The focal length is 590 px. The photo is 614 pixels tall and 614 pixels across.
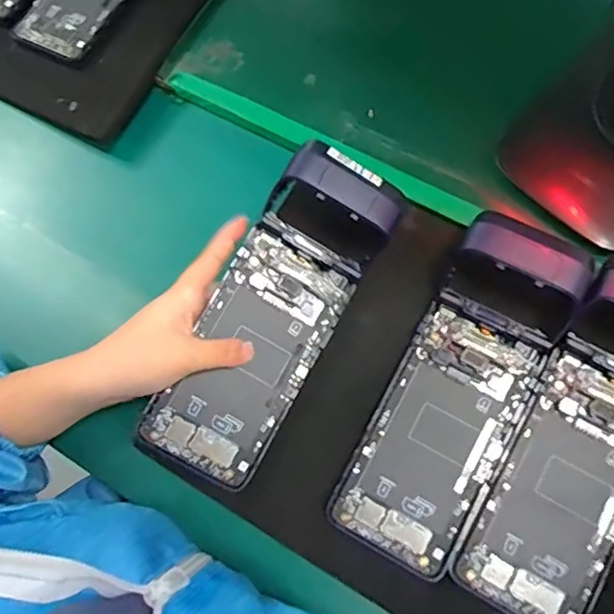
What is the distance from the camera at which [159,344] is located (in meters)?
0.356

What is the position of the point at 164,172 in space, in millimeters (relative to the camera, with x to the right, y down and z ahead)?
(-205, -194, 851)

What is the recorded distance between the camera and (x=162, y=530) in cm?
31.5

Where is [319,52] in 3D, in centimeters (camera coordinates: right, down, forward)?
(1.0, -20.6, 47.8)

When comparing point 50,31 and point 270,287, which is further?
point 50,31

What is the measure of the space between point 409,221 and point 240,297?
0.436 ft

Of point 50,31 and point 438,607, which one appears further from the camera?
point 50,31

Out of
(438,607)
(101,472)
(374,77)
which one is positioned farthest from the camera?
(374,77)

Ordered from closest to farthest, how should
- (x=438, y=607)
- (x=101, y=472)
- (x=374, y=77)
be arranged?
1. (x=438, y=607)
2. (x=101, y=472)
3. (x=374, y=77)

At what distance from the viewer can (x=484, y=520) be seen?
35.9 cm

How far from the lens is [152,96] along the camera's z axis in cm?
49.1

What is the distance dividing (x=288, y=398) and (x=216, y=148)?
56.9 centimetres

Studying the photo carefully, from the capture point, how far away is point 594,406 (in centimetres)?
36.6

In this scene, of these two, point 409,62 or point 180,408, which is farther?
point 409,62

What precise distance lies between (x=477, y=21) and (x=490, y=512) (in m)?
0.374

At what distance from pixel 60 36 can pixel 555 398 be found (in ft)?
1.514

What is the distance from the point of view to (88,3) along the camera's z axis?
0.482 m

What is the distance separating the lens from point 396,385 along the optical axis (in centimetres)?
38.5

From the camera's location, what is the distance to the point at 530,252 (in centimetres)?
36.7

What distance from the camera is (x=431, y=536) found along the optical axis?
0.360 meters

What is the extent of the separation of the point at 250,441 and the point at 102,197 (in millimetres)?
585

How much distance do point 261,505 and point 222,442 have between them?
4.8 cm

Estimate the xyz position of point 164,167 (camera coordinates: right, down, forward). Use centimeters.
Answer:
(-20.4, -20.0, 84.9)
